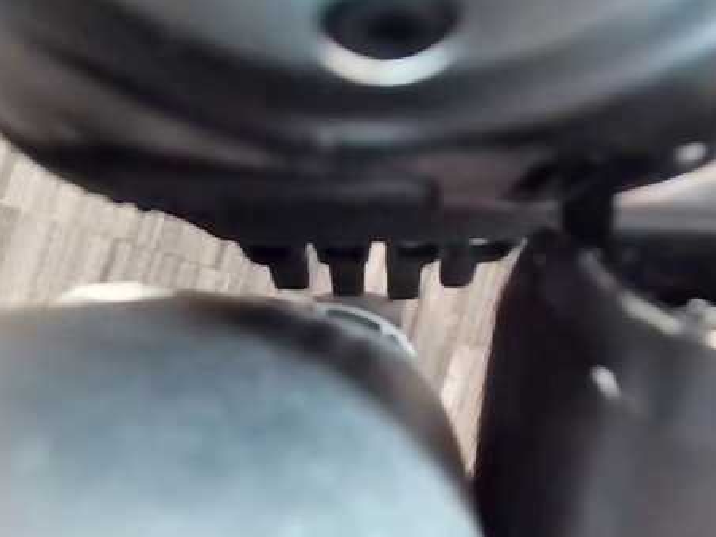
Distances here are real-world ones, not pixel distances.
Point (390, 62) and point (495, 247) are 75 mm apart.
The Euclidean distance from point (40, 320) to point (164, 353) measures 19 mm.
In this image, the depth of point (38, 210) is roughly 650 mm.
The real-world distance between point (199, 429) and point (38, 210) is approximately 726 mm.
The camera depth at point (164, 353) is 68 mm.
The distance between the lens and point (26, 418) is 53 mm.
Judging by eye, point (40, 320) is 69 mm from the camera.
